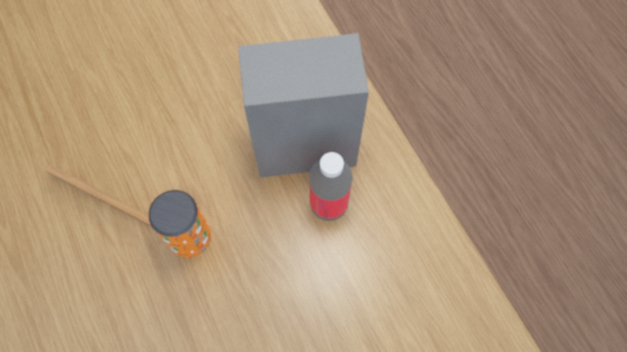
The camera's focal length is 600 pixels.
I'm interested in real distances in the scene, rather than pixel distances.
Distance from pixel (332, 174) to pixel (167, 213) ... 22.5 cm
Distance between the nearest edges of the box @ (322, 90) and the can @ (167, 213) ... 10.8 cm
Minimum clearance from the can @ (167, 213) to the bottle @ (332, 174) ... 15.5 cm
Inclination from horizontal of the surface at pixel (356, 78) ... 0 deg
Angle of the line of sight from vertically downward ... 22 deg
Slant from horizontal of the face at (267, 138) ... 90 deg
